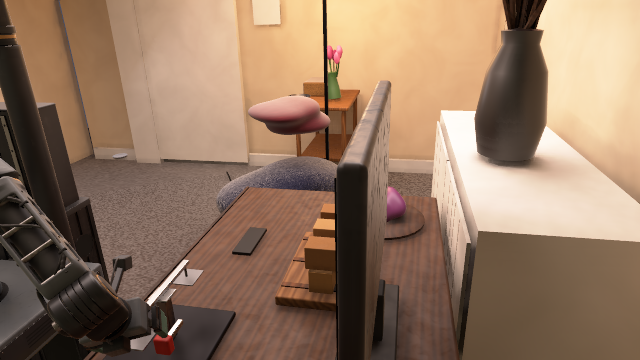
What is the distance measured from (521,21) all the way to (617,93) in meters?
0.503

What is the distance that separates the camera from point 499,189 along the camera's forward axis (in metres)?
1.183

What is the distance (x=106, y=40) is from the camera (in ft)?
13.755

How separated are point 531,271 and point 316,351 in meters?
0.525

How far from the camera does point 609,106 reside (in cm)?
151.3

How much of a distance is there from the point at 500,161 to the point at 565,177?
0.669ft

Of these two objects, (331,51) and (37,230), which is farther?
(331,51)

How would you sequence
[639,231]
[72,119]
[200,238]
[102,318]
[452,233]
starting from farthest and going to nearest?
[72,119] > [200,238] > [452,233] > [639,231] > [102,318]

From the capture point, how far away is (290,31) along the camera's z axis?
12.505ft

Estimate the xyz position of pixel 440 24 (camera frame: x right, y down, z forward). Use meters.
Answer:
(1.015, -1.309, 3.550)

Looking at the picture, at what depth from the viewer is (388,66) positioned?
12.319 ft

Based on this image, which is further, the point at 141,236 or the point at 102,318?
the point at 141,236

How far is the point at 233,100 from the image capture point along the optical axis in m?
4.042

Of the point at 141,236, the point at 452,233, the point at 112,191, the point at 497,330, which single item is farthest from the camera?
the point at 112,191

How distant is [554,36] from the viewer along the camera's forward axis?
6.964ft

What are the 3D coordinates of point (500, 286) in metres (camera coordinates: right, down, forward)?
(0.430, 0.254, 1.004)

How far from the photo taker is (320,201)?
1623 mm

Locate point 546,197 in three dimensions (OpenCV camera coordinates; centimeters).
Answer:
(60.5, 4.7, 112.5)

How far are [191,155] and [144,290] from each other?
2.191 m

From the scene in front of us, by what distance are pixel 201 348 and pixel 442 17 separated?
3.392 meters

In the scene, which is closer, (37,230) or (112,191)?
(37,230)

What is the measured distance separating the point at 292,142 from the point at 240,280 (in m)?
3.117

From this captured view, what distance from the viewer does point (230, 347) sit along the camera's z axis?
917mm
